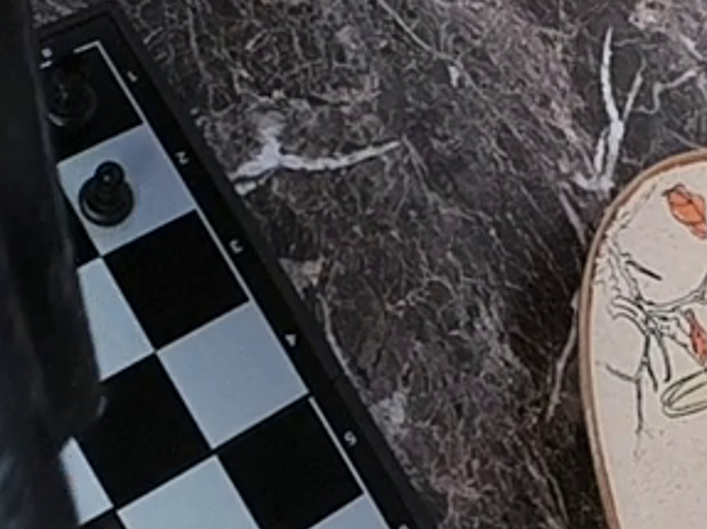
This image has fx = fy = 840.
Q1. Depth to pixel (x=447, y=249), please.
A1. approximately 28.7 centimeters

Q2. Between pixel (x=683, y=178) and pixel (x=82, y=67), how far is it?
A2. approximately 21.5 centimeters

Q3. So how far is pixel (x=353, y=114) from pixel (x=631, y=495)?
A3. approximately 16.0 centimeters

Q4. How far away from the viewer does pixel (x=491, y=185) sit?
A4. approximately 30.0 centimeters

